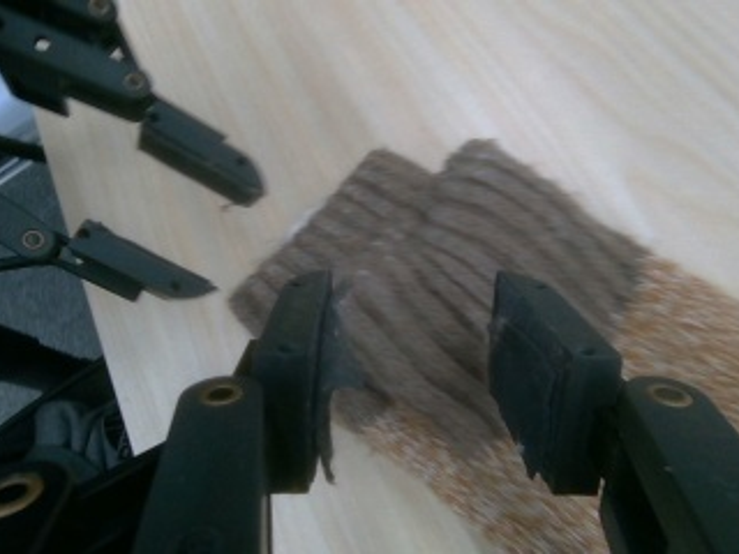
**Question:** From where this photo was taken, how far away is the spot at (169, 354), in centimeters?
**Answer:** 23.3 centimeters

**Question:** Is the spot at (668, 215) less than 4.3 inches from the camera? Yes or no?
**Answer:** No

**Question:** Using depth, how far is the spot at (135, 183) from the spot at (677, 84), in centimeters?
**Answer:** 26.2 centimeters

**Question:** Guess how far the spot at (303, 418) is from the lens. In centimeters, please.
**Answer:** 6.9 centimeters

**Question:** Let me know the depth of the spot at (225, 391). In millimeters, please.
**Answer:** 67 millimeters

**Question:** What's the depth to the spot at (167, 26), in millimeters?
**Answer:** 290 millimeters

